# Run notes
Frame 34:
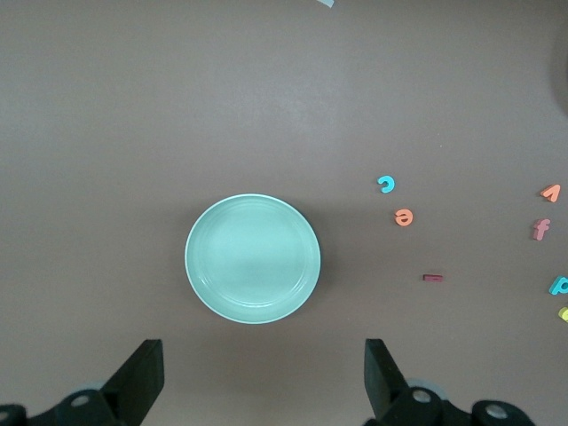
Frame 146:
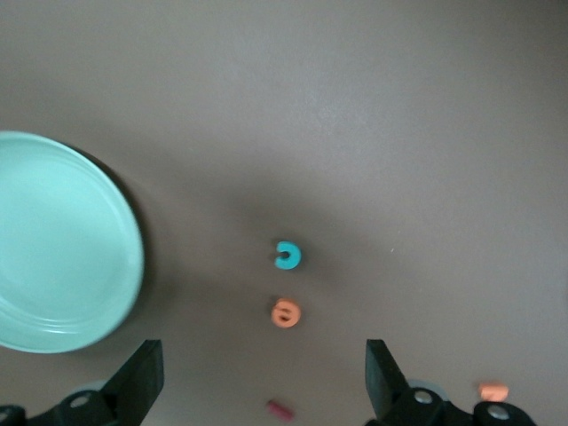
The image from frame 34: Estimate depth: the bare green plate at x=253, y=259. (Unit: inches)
about 20.6 inches
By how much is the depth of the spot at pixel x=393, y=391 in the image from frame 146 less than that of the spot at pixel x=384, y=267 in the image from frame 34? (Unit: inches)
16.3 inches
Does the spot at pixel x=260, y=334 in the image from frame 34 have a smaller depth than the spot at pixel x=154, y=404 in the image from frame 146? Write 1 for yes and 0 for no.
0
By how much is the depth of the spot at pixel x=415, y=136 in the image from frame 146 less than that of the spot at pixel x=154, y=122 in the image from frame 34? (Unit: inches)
7.7 inches
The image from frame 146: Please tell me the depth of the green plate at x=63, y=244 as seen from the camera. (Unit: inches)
about 12.6 inches
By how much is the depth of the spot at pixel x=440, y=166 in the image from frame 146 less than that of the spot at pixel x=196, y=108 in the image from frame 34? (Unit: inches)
7.4 inches
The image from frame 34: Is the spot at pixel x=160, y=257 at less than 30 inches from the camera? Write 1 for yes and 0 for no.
1
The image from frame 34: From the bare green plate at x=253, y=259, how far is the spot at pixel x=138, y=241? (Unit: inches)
about 7.0 inches
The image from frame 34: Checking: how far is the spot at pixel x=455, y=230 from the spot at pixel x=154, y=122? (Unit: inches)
about 18.5 inches
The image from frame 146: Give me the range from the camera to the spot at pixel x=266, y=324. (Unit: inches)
about 13.1 inches
